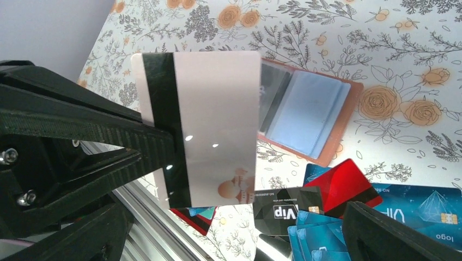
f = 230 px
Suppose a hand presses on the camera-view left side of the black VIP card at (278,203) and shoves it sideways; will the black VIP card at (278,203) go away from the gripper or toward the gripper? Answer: Away from the gripper
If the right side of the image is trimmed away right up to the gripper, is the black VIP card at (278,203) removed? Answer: Yes
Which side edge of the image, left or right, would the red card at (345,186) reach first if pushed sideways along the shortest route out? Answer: Right
